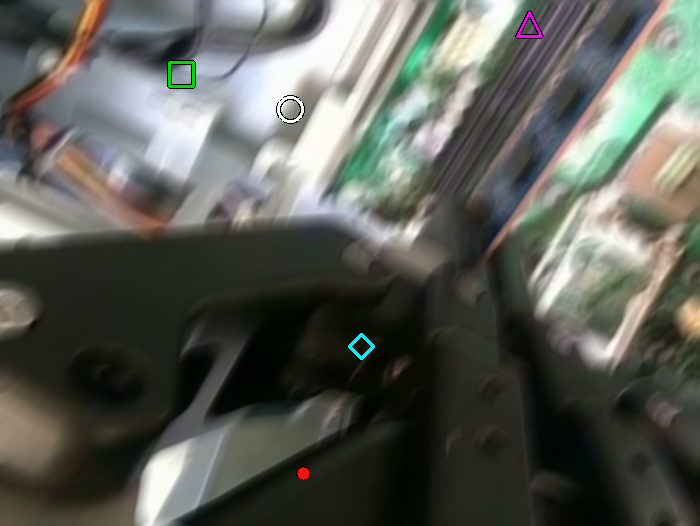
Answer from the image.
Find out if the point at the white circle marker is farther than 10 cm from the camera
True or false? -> true
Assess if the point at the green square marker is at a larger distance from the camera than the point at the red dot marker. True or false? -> true
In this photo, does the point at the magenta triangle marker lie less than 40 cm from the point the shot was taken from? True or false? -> true
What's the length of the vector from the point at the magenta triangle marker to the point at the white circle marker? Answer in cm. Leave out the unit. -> 10.4
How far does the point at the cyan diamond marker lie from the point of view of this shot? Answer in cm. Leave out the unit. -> 11.1
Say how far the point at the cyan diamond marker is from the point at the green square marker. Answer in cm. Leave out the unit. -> 22.1
